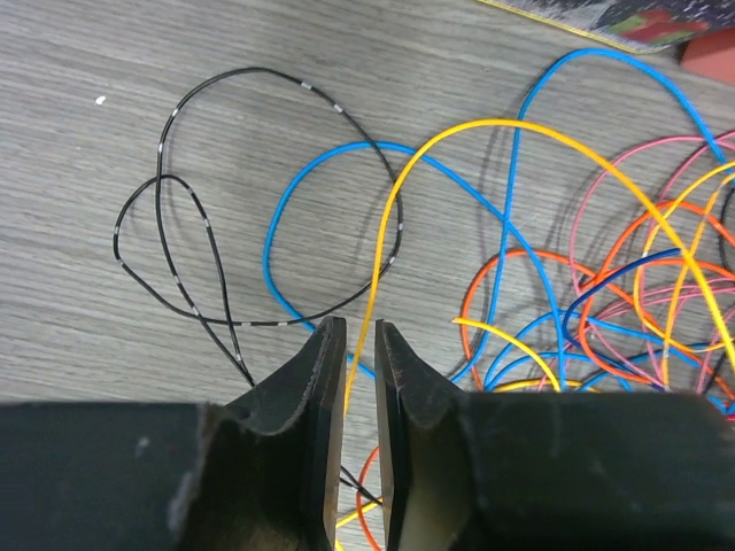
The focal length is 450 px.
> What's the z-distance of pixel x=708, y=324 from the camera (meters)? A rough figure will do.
0.18 m
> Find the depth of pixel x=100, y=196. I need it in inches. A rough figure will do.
6 in
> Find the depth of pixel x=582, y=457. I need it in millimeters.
32 mm
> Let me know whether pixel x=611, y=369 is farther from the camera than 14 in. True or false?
false
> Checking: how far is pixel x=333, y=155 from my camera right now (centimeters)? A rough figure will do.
16 cm
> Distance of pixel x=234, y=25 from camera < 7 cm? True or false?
false
